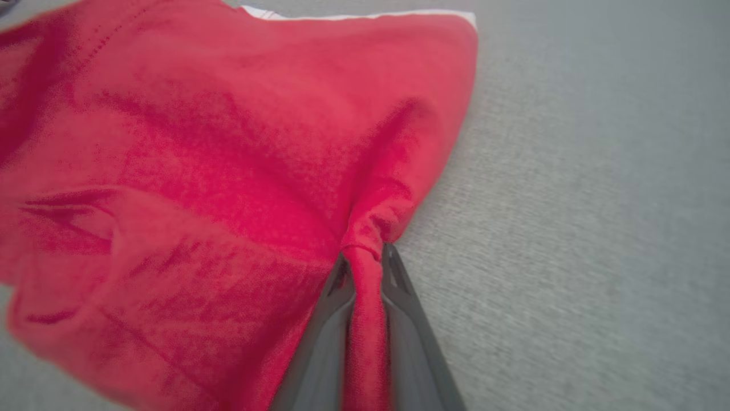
**What is the true 3D distance from the point at 482,91 to the point at 495,171?**
About 5.4 cm.

**How far does the point at 582,137 sit from the point at 620,85?**
About 5.0 cm.

**closer one? the point at 495,171 / the point at 482,91**
The point at 495,171.

**Report the point-to-point distance between the point at 519,236 and the point at 512,336.**
About 3.5 cm.

